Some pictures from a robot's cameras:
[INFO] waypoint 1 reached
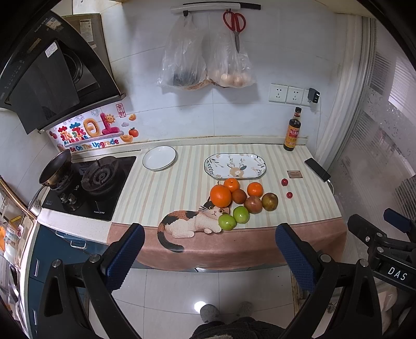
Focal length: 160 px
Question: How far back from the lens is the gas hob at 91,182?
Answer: Maybe 683mm.

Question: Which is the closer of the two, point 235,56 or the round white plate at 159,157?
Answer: Point 235,56 sits closer.

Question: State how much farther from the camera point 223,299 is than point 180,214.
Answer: 346mm behind.

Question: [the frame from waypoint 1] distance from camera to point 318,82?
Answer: The camera is 533mm from point 318,82.

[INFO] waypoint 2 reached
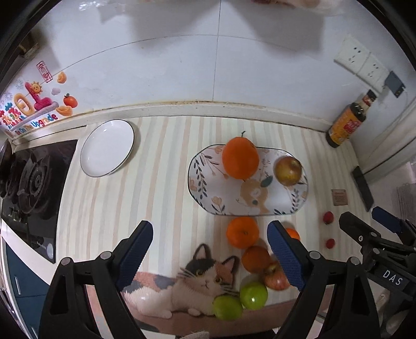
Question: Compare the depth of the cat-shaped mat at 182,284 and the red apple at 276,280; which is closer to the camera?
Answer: The red apple.

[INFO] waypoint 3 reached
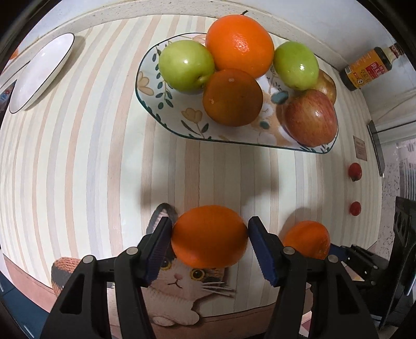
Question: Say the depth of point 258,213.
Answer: I'd estimate 168mm.

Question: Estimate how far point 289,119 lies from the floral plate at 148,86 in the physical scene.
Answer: It comes to 149mm.

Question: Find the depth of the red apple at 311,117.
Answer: About 124mm.

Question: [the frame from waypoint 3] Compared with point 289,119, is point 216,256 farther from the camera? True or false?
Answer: False.

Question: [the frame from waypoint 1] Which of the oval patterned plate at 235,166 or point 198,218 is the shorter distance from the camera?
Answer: I'd say point 198,218.

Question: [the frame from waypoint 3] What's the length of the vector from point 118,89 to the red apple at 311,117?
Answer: Roughly 215mm.

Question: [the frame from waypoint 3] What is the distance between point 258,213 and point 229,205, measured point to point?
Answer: 36mm

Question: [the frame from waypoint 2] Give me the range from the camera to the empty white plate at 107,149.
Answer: 367mm or so.

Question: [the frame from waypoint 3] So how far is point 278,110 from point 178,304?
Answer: It's about 268mm.

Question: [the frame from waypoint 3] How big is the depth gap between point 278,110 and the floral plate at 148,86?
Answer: It's 42mm deeper.

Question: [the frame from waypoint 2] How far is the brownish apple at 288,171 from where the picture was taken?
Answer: It's roughly 304mm from the lens.

